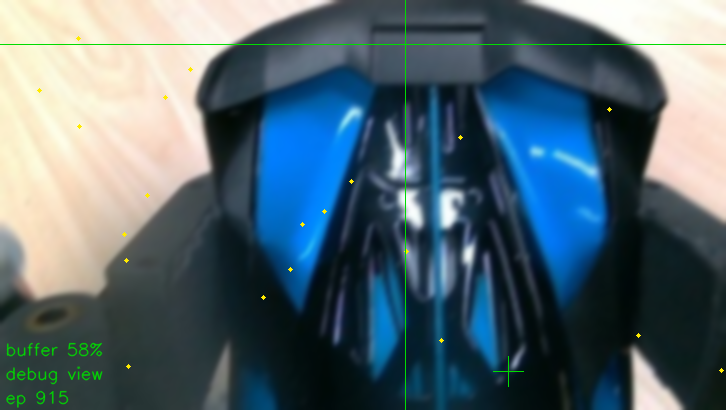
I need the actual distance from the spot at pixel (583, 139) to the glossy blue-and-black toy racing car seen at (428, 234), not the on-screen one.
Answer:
~2.7 cm.
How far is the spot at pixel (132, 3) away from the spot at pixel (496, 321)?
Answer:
~35.3 cm.
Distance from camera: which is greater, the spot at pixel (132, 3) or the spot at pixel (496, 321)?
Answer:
The spot at pixel (132, 3).
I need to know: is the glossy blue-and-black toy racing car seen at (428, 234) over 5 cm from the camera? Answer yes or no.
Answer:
Yes.
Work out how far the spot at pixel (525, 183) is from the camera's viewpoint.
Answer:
~7.7 cm.
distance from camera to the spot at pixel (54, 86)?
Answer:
~31.7 cm.
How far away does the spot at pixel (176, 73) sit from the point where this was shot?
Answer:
~30.7 cm.
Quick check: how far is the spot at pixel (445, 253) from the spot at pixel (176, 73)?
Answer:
~27.2 cm.
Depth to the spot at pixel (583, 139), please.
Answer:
~7.8 cm.
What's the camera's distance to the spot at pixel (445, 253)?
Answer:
~7.9 cm.
